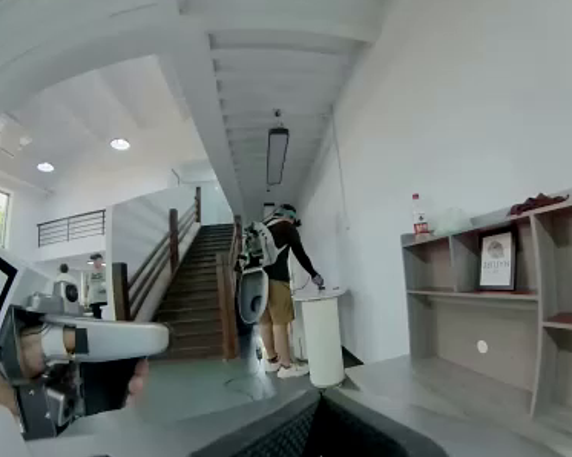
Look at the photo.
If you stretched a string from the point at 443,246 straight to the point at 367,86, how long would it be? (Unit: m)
The segment joining the point at 443,246 and the point at 367,86 has a length of 1.417 m.

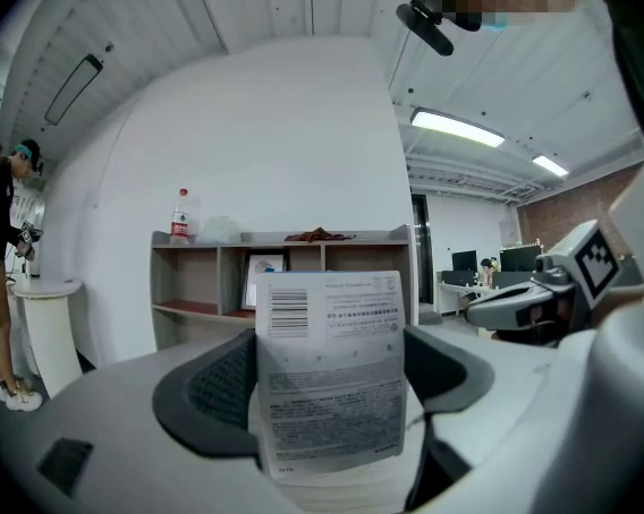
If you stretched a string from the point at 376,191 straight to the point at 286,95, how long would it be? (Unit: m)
The segment joining the point at 376,191 and the point at 286,95 has a length of 0.697 m.

